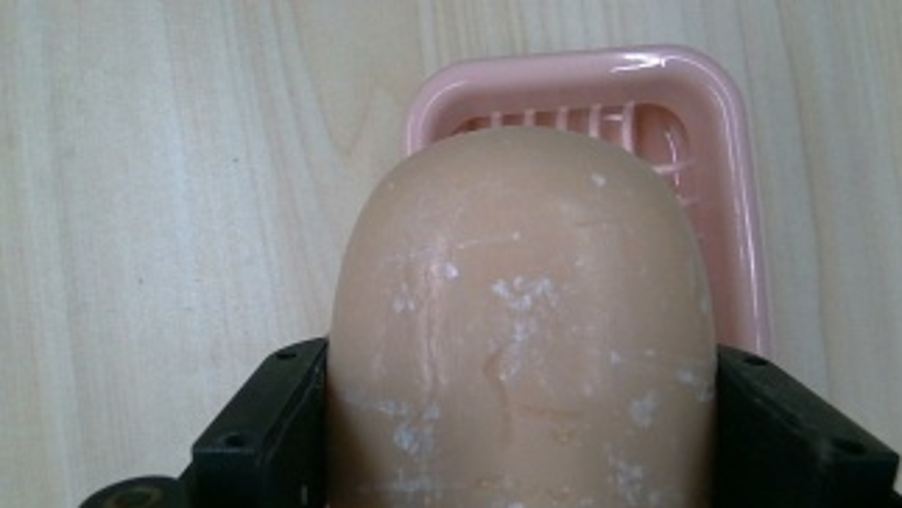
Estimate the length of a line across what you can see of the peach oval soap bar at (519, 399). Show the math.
Physical size ≈ 4.8 cm
Edges: (330, 399), (710, 399)
Size in the image = 710 - 330 = 380 px
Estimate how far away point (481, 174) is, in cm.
7.3
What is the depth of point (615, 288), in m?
0.07
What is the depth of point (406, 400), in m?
0.07
